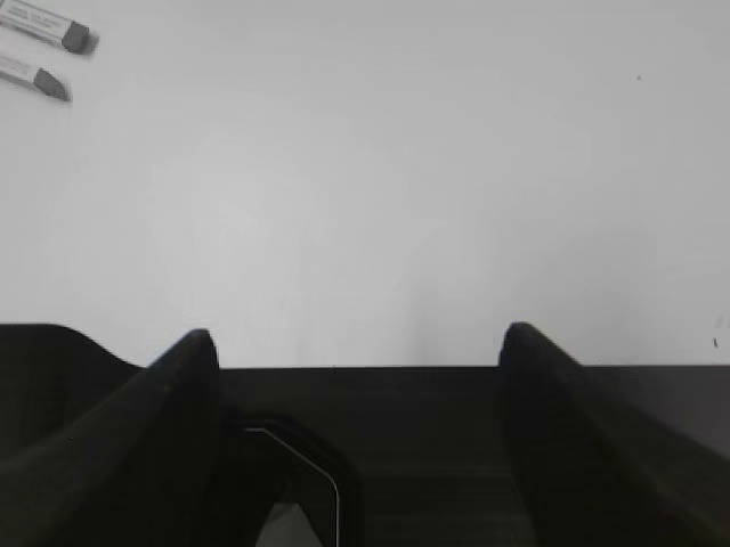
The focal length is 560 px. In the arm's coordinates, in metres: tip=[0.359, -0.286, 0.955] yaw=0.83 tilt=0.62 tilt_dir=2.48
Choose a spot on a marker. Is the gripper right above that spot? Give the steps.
Marker: at (16, 71)
Going straight down, the gripper lands at: (375, 364)
Gap right in the picture ≈ -0.197 m
Gap up in the picture ≈ 0.163 m
Picture right, in the arm's axes = (cos(yaw), sin(yaw)) = (cos(0.83), sin(0.83)) = (0.675, 0.738)
Picture up, in the arm's axes = (-sin(yaw), cos(yaw)) = (-0.738, 0.675)
Move = gap right × picture right + gap up × picture up = -0.197 × (0.675, 0.738) + 0.163 × (-0.738, 0.675) = (-0.253, -0.035) m
Target = tip + move = (0.359, -0.286) + (-0.253, -0.035) = (0.106, -0.321) m
Distance to move = √((-0.253)² + (-0.035)²) = 0.255 m
Lined up (within 0.02 m)? 0.255 ≥ 0.02, so no
